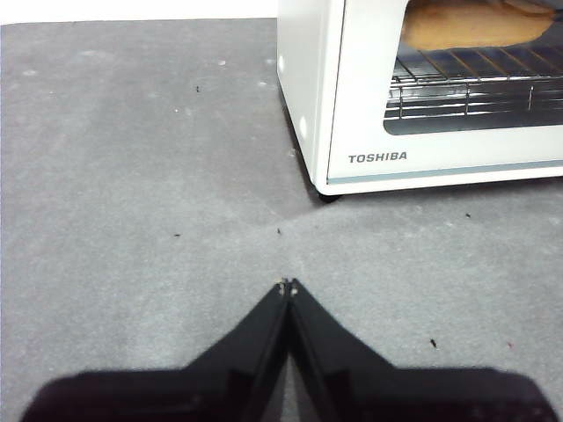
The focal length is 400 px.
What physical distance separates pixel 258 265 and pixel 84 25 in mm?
568

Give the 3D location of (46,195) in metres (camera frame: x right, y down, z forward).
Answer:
(-0.191, -0.013, 0.317)

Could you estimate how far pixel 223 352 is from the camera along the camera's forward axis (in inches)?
3.30

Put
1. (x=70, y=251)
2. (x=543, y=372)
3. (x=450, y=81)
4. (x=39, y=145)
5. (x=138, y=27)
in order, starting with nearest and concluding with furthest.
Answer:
(x=543, y=372) < (x=450, y=81) < (x=70, y=251) < (x=39, y=145) < (x=138, y=27)

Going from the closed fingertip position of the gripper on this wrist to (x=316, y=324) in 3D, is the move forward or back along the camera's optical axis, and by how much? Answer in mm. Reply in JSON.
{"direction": "back", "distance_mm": 27}

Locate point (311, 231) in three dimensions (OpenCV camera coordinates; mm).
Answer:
(17, 15, 292)

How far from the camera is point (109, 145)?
373mm

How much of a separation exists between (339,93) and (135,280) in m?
0.17

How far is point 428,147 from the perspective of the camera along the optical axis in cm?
27.2

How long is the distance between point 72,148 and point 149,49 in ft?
0.82

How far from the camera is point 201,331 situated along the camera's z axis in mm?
230

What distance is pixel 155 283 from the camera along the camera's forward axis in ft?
0.83

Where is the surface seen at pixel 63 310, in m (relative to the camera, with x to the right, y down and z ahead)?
(-0.133, 0.059, 0.238)

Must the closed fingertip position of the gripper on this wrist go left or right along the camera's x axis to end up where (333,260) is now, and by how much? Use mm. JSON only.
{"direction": "right", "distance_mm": 30}

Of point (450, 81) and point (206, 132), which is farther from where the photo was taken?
point (206, 132)

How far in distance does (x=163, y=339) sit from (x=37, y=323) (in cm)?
7.5

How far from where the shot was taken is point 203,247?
0.913 ft

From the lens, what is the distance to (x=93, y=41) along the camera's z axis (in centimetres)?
57.5

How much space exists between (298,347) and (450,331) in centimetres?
16.4

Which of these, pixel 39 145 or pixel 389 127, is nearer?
pixel 389 127

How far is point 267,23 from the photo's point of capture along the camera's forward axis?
0.65 metres

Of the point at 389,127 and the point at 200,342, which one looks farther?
the point at 389,127

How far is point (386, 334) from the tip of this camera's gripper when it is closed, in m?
0.13

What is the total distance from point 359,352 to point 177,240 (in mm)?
220

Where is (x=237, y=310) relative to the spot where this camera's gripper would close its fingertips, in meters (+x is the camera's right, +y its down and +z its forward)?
(-0.032, 0.030, 0.117)

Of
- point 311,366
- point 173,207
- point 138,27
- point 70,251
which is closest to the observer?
point 311,366

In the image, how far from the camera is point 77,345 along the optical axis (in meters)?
0.22
